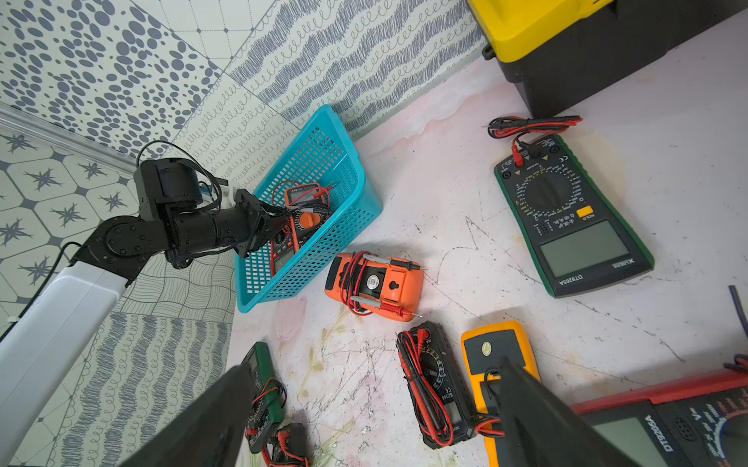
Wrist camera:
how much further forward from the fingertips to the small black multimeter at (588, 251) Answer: 16.2 cm
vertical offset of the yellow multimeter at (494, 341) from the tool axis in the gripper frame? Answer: 13.8 cm down
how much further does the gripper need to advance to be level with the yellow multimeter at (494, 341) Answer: 13.9 cm
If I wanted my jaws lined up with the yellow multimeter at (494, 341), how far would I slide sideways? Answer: 13.2 cm right
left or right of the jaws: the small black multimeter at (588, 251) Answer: right
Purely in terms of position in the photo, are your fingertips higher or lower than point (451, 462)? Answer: higher
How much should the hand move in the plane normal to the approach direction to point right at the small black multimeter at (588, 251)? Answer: 21.4 cm right; 4.7 cm down
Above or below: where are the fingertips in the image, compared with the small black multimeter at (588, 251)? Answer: below
